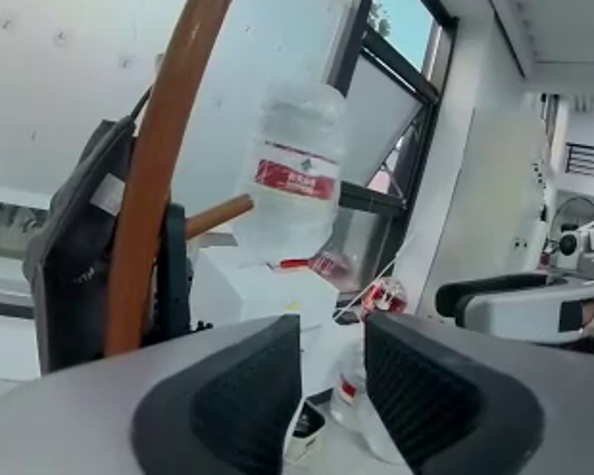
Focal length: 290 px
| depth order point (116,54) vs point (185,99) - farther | point (116,54) |
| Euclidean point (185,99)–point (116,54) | 914 millimeters |
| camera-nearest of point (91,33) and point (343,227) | point (91,33) |
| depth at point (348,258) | 2128 millimeters |
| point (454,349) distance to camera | 80 millimeters |
